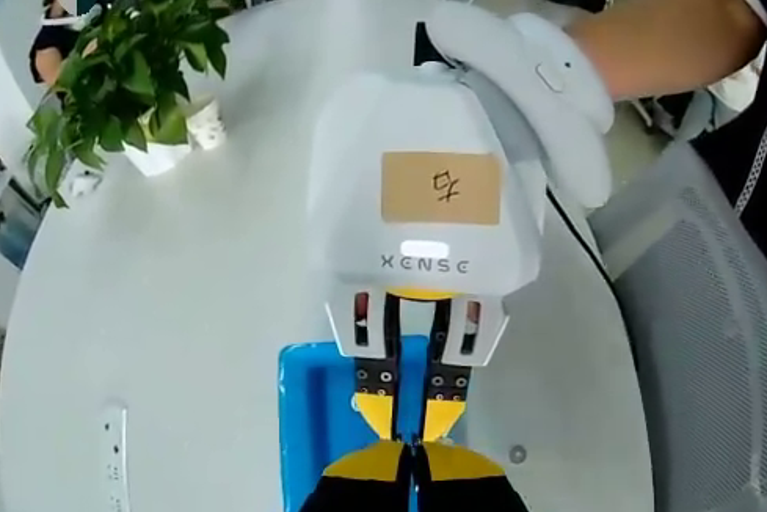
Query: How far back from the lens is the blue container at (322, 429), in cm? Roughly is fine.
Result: 26 cm
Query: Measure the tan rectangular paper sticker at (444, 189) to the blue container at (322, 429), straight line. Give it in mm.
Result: 256 mm
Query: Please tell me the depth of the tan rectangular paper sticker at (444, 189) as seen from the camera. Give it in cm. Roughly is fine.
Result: 7 cm
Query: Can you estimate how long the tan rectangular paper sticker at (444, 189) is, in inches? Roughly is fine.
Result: 1 in
